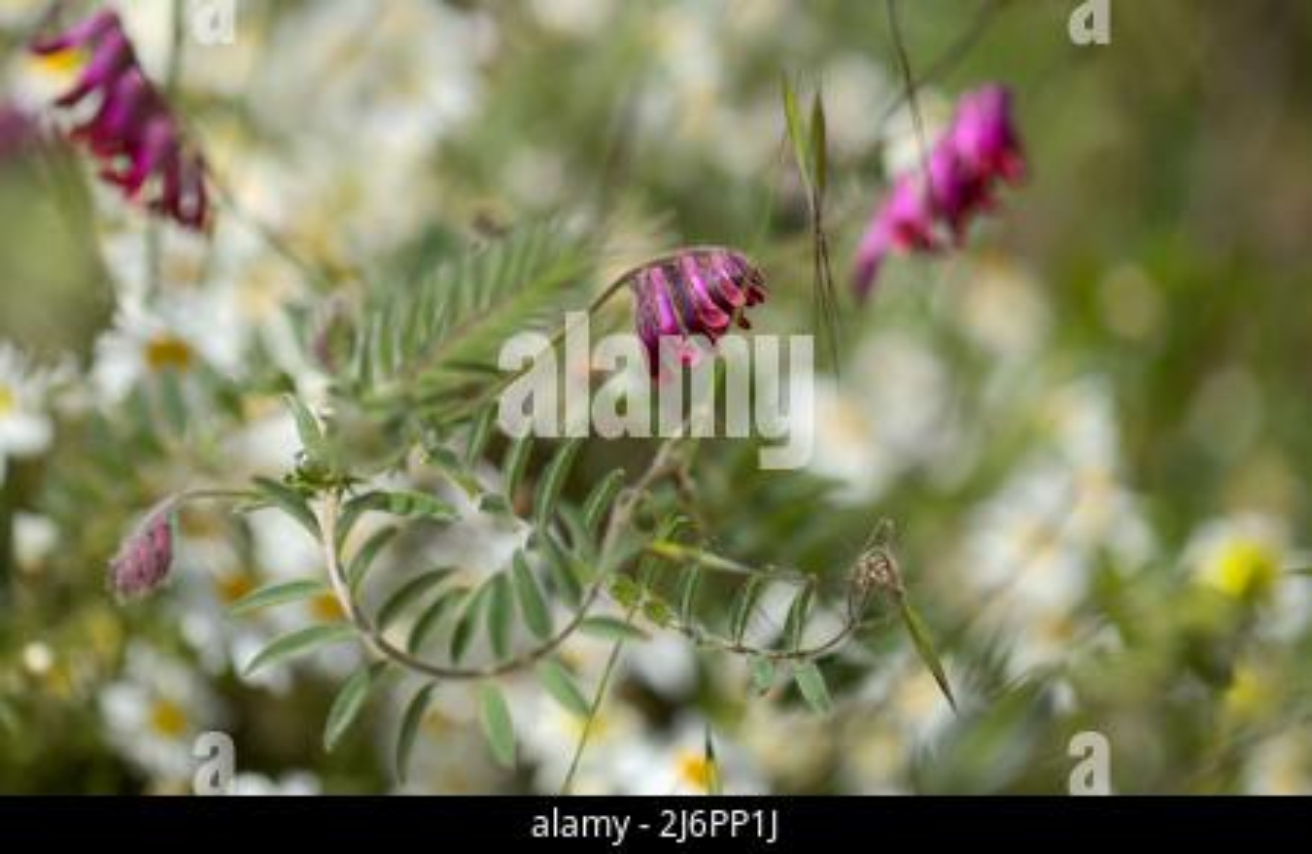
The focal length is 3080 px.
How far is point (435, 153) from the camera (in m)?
0.705
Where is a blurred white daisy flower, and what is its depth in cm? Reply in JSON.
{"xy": [167, 339], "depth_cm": 56.5}
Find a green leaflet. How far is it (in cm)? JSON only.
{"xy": [301, 645], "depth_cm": 46.8}
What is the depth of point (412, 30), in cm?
68.4
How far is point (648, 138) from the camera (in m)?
0.709
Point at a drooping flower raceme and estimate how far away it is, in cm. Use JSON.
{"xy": [946, 185], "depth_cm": 52.7}
